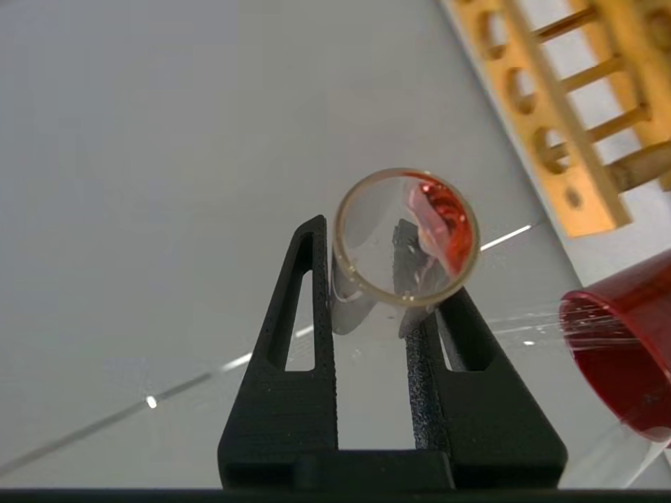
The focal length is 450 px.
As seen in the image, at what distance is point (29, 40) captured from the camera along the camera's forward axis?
0.42m

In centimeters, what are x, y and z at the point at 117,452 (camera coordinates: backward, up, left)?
(-39.8, -18.0, 19.6)

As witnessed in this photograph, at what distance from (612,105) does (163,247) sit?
0.37 meters

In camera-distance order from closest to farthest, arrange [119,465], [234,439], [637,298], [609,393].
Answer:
[234,439]
[637,298]
[609,393]
[119,465]

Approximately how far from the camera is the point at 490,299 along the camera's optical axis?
41.9cm

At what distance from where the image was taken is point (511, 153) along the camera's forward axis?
0.43 m

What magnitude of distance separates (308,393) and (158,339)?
1.207 feet

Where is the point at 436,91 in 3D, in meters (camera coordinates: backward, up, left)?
(-0.431, 0.153, -0.096)

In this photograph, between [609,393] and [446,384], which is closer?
[446,384]

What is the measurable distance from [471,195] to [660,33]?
220 mm

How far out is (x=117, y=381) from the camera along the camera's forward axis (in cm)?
40.2

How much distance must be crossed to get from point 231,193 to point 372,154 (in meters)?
0.14

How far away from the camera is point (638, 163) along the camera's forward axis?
0.20 m

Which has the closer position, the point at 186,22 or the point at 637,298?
the point at 637,298

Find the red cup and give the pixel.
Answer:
(649, 349)

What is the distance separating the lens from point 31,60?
0.42 m

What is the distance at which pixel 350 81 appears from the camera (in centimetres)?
42.8

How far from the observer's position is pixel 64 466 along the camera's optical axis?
0.40m
